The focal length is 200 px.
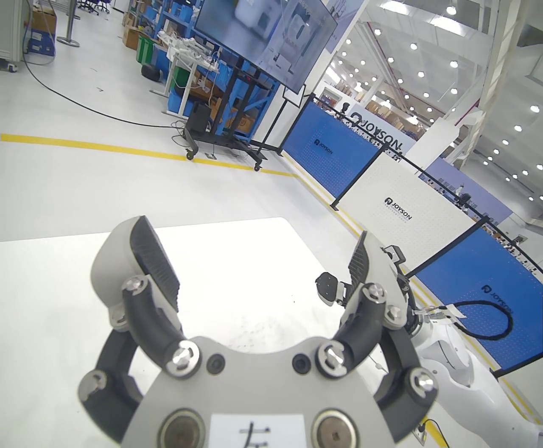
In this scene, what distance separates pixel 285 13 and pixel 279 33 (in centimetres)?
15.9

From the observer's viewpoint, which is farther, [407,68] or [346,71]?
[346,71]

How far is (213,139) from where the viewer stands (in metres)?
2.40

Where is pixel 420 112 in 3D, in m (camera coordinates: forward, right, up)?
(6.282, 5.115, 3.656)

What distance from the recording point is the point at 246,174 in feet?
8.27

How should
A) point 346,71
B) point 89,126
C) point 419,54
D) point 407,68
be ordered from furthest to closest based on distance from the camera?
point 346,71 > point 407,68 > point 419,54 > point 89,126

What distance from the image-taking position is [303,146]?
3498 millimetres

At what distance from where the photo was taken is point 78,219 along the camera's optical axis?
108.1cm

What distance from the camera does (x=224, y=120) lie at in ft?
9.07

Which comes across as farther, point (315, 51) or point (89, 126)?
point (315, 51)

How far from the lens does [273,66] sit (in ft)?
6.63

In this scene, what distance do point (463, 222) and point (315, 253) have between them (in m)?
1.85

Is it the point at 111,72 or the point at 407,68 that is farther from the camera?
the point at 407,68

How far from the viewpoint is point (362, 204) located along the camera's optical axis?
300.3 cm

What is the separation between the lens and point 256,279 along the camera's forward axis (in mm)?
512

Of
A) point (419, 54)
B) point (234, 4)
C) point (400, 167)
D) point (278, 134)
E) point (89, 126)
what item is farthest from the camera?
point (419, 54)

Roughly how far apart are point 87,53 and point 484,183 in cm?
981.5

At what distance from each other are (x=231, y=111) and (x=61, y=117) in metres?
1.87

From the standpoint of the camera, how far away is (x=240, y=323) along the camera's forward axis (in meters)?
0.41

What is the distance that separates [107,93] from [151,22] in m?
4.00

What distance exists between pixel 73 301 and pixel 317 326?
0.50m

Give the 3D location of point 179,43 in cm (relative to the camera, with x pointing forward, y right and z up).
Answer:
(237.5, -105.0, 224.2)

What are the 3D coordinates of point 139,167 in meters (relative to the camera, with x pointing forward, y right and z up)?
(1.632, -1.018, 0.464)
